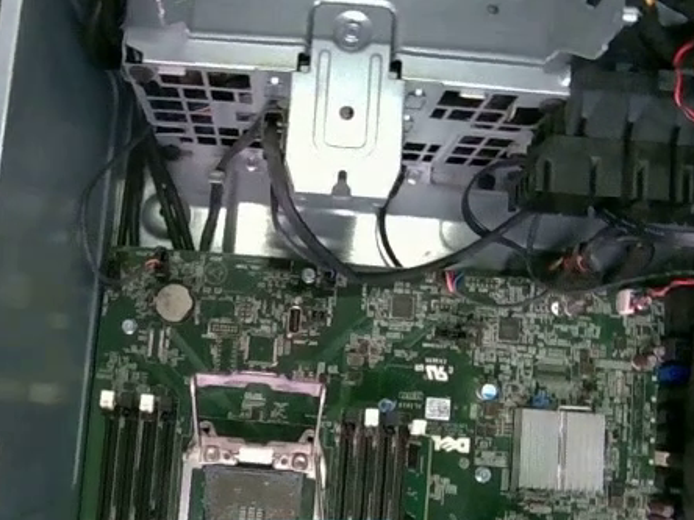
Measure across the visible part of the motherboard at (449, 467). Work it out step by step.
Actual span ≈ 30.0 cm
Endpoints: (87, 451), (652, 477)
Span in pixels = √((652 − 87)² + (477 − 451)²) = 566 px
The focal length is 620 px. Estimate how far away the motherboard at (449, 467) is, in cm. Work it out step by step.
Distance from the camera = focal length × actual span / span in pixels = 620 × 30.0 / 566 = 32.9 cm
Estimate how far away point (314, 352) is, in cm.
33.3
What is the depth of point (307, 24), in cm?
26.3
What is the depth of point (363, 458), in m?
0.32
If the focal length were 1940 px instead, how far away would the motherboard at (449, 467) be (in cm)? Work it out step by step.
Distance from the camera = focal length × actual span / span in pixels = 1940 × 30.0 / 566 = 102.8 cm
